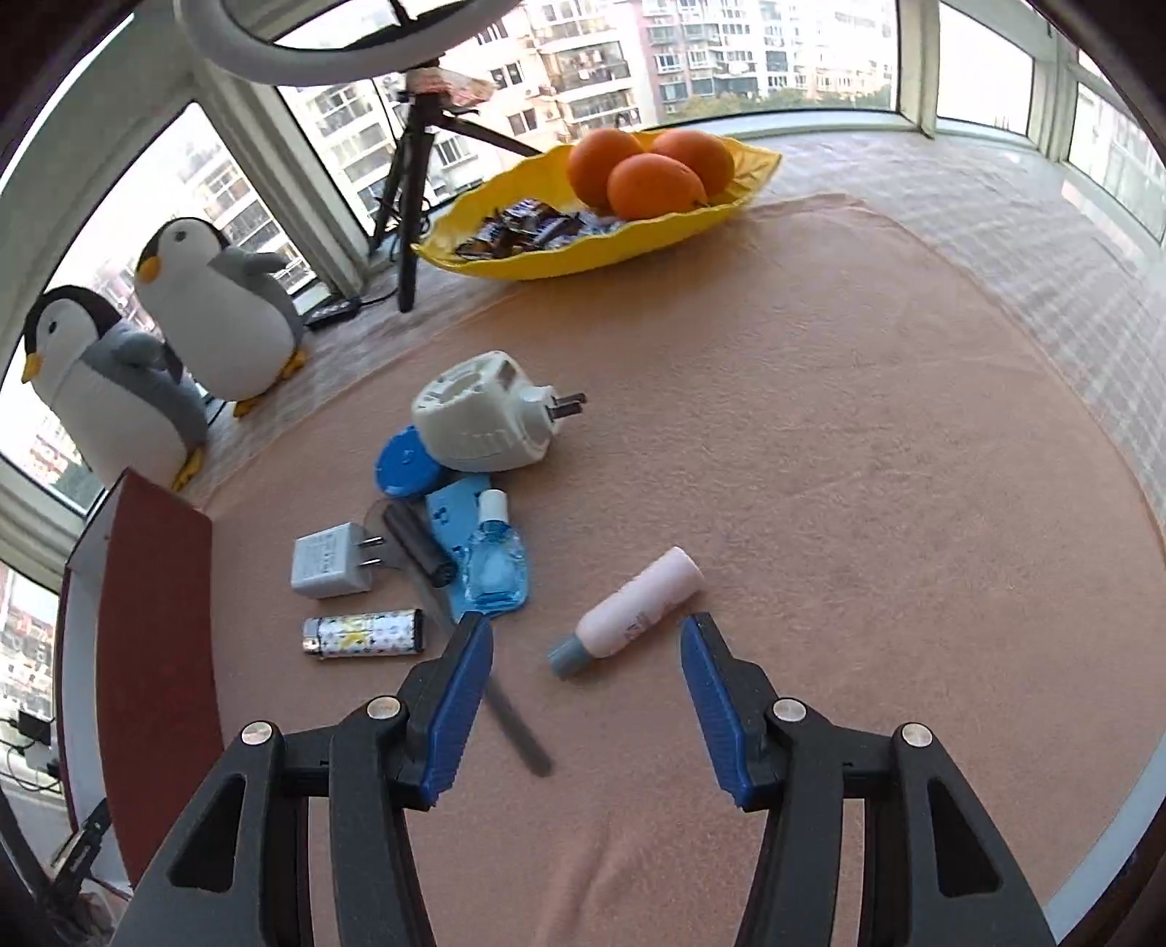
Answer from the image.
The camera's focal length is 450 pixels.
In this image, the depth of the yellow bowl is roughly 34.3 cm.
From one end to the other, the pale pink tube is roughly 7.2 cm.
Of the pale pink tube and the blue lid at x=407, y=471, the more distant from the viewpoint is the blue lid.
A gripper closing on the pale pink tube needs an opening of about 2.0 cm.
